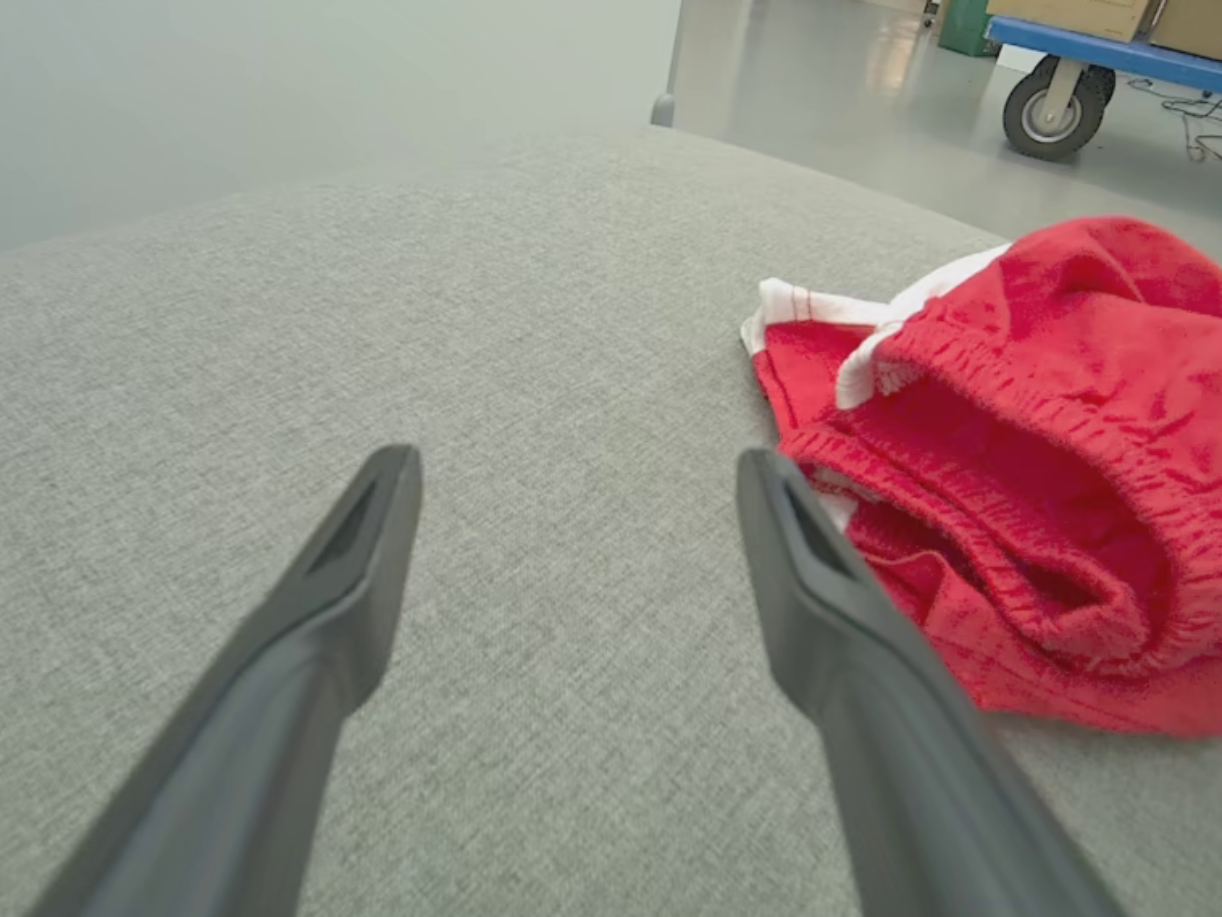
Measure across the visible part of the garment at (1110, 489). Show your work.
True size ≈ 13.8 cm
Endpoints: (1058, 225), (1159, 734)
Size in the image = √((1159 − 1058)² + (734 − 225)²) = 519 px
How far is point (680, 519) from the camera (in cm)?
21.0
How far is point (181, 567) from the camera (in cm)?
17.4
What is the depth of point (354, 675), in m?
0.082
